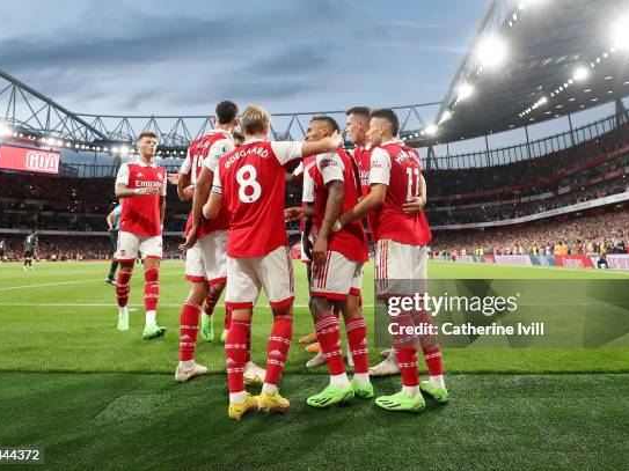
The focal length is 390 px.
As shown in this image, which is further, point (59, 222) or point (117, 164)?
point (117, 164)

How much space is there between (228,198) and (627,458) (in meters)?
2.99

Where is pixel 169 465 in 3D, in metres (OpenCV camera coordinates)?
(-0.78, 1.24, 2.08)

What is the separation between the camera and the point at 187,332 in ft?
12.1

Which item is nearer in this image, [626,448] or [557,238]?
[626,448]

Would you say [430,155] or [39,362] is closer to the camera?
[39,362]

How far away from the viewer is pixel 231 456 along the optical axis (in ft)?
7.17

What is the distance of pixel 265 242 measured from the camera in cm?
296

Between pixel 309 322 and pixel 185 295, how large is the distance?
473cm

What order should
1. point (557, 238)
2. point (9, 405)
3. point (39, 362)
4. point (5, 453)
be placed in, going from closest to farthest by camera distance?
1. point (5, 453)
2. point (9, 405)
3. point (39, 362)
4. point (557, 238)

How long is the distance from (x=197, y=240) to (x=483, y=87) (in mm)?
37770

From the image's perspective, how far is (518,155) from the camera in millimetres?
76674

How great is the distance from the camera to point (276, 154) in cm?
301

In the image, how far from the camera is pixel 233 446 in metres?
2.31

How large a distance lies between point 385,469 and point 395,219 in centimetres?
191

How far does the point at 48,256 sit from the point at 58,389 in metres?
61.4

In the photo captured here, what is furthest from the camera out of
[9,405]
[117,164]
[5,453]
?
[117,164]

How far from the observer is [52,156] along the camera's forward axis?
166ft

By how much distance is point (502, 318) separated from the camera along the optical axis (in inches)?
261

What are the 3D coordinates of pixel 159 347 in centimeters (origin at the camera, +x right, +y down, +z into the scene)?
(-186, 135, 462)

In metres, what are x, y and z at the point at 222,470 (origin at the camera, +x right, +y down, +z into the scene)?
(-0.48, 1.24, 2.03)

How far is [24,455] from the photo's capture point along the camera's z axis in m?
2.18

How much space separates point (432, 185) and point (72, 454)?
7097cm
